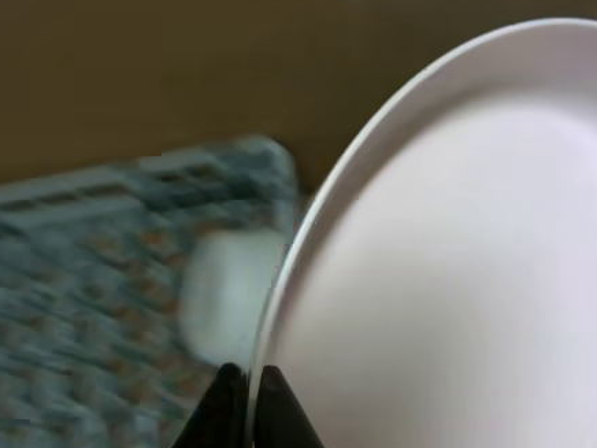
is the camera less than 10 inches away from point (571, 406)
yes
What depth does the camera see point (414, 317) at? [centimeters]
I'd say 12.4 centimeters.
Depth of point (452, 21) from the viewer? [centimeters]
I'd say 29.9 centimeters.
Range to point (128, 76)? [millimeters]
Roughly 326 millimeters.
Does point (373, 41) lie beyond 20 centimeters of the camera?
yes
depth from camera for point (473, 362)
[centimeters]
It's roughly 13.4 centimeters from the lens.
